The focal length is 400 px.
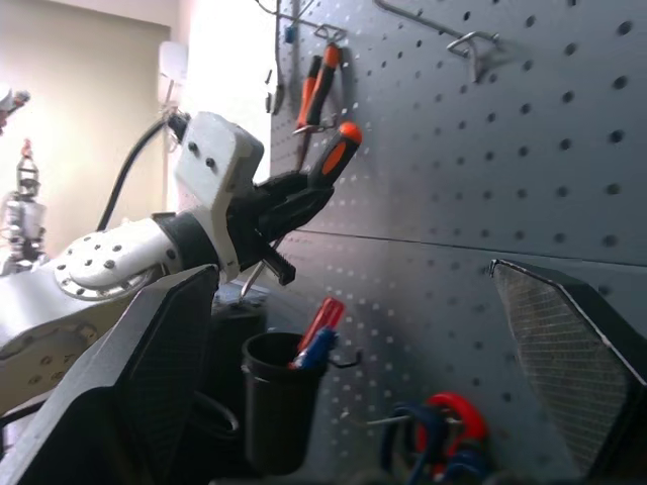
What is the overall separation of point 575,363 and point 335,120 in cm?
40.5

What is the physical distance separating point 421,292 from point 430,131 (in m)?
0.123

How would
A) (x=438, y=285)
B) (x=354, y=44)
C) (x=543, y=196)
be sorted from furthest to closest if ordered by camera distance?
(x=354, y=44), (x=438, y=285), (x=543, y=196)

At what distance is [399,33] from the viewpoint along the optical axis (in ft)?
1.105

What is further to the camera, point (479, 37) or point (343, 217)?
point (343, 217)

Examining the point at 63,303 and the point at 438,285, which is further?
the point at 438,285

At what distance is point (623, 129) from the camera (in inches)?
7.17

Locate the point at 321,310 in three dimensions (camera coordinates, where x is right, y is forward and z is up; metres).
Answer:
(0.003, 0.380, -0.065)

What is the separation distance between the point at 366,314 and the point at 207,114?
0.231 metres

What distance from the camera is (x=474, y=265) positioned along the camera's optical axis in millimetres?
260

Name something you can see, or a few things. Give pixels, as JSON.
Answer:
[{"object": "black cup", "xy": [276, 404]}]

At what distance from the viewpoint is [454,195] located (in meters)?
0.278

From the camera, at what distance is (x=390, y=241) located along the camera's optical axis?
348 millimetres

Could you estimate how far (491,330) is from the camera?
246 mm

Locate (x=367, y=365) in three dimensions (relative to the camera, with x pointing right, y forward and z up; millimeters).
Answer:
(45, 375, -115)

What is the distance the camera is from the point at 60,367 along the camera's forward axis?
229 mm

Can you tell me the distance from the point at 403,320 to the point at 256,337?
15.1 cm

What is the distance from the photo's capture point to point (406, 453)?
297 millimetres
